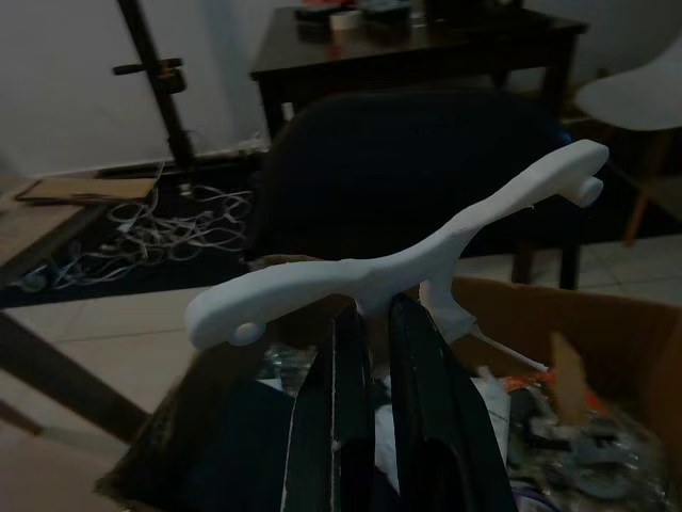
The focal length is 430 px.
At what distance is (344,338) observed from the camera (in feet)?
0.288

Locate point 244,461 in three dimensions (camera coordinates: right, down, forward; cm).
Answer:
(-8.8, 19.6, 40.6)

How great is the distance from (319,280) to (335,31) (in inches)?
47.96

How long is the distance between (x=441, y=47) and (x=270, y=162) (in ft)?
1.643

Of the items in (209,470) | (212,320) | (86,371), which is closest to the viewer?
(212,320)

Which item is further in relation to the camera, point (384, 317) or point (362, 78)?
point (362, 78)

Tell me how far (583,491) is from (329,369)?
42.2cm

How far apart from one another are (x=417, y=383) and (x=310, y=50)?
1.031m

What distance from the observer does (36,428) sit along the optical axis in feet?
3.654

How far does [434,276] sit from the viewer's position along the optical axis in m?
0.113

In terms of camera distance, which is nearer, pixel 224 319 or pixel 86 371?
pixel 224 319

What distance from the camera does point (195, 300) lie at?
0.285 feet

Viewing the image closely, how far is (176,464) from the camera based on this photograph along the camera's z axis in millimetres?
397

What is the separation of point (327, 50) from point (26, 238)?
30.06 inches

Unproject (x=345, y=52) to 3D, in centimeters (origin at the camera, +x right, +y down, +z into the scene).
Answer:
(1.4, -42.1, 93.5)

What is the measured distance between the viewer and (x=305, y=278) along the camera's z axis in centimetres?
9.1

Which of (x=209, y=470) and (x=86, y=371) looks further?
(x=86, y=371)

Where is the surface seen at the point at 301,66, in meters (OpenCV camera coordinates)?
(-0.078, -0.373, 0.892)

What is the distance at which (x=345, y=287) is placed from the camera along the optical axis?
0.097 meters

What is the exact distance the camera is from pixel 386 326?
10.8 cm

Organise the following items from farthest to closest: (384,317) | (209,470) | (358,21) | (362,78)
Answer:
(358,21) > (362,78) > (209,470) > (384,317)

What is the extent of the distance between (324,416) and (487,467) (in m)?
0.026

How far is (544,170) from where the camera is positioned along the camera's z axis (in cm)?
11.5
